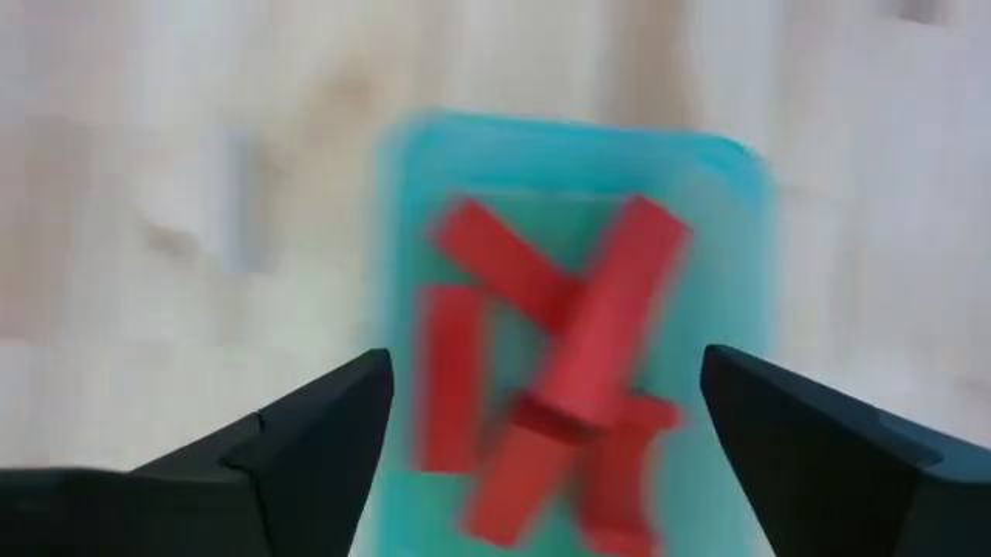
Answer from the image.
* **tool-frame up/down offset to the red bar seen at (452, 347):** 35 mm down.
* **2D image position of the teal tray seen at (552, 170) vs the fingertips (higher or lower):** Higher.
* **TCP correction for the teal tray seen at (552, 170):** 11 mm to the right, 29 mm up.
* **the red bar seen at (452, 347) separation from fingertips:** 91 mm.
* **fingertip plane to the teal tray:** 113 mm.
